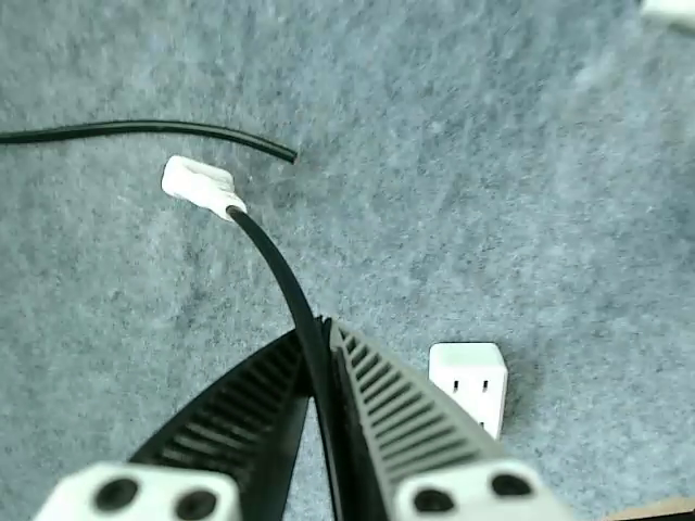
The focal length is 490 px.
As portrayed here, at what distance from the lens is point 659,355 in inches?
9.25

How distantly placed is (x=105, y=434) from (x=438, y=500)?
255 mm

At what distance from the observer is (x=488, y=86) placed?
190mm

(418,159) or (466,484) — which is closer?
(466,484)

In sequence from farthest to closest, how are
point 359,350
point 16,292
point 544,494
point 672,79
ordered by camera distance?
point 16,292 → point 672,79 → point 359,350 → point 544,494

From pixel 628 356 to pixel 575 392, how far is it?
0.099 feet

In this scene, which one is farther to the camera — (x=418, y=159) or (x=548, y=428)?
(x=548, y=428)

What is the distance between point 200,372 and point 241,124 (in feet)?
0.435

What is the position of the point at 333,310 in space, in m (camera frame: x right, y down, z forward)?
(-0.002, 0.026, 0.233)

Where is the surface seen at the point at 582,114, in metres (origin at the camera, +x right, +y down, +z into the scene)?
(0.095, -0.055, 0.193)

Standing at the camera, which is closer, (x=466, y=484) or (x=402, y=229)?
(x=466, y=484)

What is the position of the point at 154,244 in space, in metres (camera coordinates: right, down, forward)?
(-0.087, -0.005, 0.233)

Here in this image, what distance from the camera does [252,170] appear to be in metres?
0.210

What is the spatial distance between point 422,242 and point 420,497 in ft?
0.500

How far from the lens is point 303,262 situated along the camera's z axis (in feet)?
0.740

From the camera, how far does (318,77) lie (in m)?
0.187

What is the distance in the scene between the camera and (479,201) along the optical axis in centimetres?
20.9

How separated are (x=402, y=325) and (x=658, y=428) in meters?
0.145

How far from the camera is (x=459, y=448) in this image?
0.086 meters

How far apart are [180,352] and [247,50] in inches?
6.00

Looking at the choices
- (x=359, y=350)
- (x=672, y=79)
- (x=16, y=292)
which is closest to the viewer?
(x=359, y=350)

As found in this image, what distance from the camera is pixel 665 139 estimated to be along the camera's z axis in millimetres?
195

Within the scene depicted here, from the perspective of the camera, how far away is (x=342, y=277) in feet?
0.746
